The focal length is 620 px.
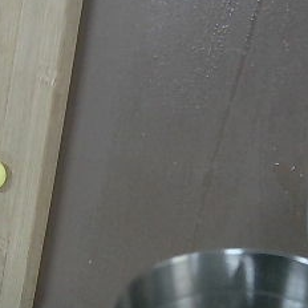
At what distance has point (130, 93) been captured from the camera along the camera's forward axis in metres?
0.436

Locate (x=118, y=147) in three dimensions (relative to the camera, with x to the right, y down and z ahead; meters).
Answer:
(-0.025, -0.004, 0.441)

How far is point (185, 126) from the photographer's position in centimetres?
41.7

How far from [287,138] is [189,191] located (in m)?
0.076

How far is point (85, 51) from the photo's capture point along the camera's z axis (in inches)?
17.84

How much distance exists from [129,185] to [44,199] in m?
0.069

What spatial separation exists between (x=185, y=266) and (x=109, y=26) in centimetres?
28.2

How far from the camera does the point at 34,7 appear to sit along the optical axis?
45.4 cm

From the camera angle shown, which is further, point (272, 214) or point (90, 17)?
point (90, 17)

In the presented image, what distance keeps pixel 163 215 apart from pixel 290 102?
11.5 centimetres

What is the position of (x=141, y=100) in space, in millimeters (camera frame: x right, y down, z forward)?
(-9, -37, 432)

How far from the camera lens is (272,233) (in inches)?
15.31

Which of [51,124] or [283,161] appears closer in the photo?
[283,161]

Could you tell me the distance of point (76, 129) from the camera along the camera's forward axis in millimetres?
457

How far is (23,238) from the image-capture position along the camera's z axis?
45.9 cm

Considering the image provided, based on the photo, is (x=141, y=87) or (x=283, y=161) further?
(x=141, y=87)

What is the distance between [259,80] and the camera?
0.393 metres

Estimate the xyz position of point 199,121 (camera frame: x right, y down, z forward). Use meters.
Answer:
(0.031, -0.022, 0.412)

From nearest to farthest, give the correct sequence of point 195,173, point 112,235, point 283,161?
point 283,161, point 195,173, point 112,235

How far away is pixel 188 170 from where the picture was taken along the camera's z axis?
416 mm

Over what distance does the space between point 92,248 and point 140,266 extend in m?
0.041

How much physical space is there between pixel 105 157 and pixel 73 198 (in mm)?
41

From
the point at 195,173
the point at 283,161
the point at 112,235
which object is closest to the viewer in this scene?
the point at 283,161
